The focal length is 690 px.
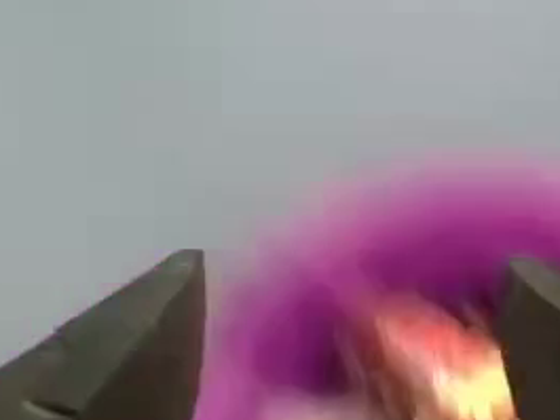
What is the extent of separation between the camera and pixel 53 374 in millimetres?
67

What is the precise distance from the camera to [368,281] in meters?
0.239

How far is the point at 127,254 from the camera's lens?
31.6 cm

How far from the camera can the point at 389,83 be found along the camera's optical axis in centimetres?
32.8

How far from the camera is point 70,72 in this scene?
0.336 metres

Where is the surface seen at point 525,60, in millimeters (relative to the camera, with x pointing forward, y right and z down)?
(327, 120, -73)

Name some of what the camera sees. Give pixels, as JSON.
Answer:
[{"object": "candy", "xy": [427, 378]}]

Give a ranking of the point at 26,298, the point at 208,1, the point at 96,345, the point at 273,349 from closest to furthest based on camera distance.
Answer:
the point at 96,345 < the point at 273,349 < the point at 26,298 < the point at 208,1

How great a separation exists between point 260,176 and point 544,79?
0.145 metres

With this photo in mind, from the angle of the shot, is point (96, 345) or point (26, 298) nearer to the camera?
point (96, 345)

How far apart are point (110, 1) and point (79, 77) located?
0.044 m

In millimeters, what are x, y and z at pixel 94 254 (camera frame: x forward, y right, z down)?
(316, -85, 20)

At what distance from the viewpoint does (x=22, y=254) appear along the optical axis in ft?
1.043

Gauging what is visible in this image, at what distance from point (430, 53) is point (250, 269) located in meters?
0.136

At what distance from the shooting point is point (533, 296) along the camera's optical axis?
9.2cm

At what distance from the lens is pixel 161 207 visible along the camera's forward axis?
0.320 m

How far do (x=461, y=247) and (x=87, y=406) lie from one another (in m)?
0.190

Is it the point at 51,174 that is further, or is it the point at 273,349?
the point at 51,174
